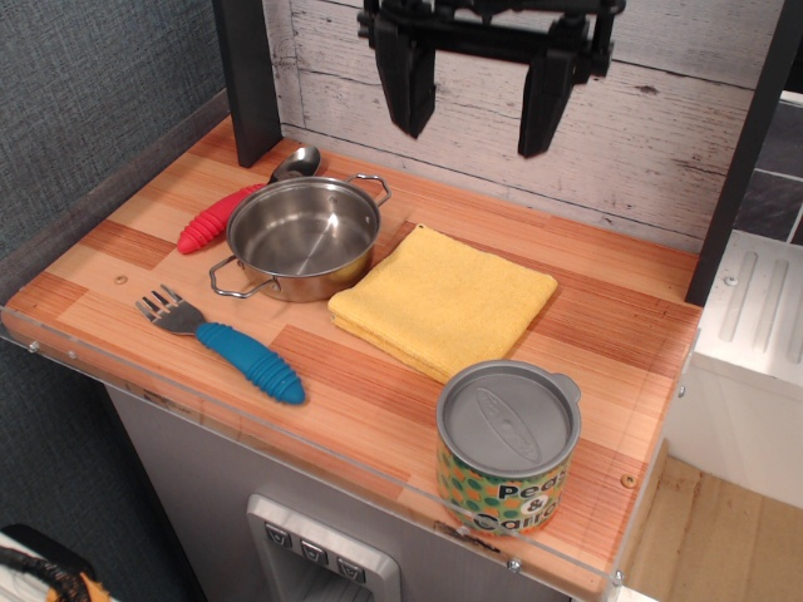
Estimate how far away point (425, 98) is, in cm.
33.5
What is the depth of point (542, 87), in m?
0.288
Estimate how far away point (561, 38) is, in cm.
28.1
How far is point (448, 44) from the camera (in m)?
0.300
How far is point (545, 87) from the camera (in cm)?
28.8
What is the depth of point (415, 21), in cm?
30.2
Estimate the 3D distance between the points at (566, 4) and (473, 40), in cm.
4.0
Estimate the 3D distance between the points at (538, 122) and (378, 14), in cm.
7.8
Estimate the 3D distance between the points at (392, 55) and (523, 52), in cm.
5.1
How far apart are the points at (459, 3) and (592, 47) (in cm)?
5.2
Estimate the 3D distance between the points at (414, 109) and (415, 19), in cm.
3.7
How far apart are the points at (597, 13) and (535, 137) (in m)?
0.055
